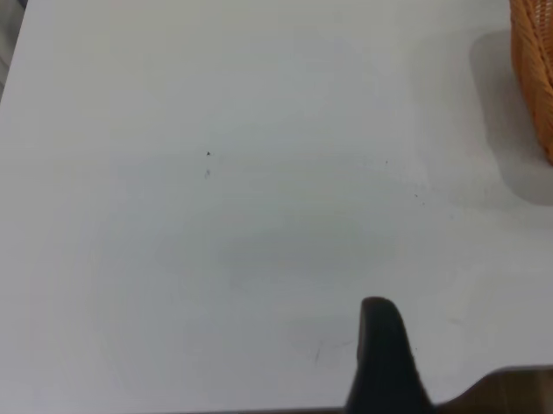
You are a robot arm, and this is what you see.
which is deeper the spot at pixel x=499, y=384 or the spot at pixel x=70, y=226 the spot at pixel x=70, y=226
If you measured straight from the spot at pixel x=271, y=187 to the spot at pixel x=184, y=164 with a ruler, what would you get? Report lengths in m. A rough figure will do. 0.08 m
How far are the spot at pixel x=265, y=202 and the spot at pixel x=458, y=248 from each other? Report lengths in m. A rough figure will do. 0.17 m
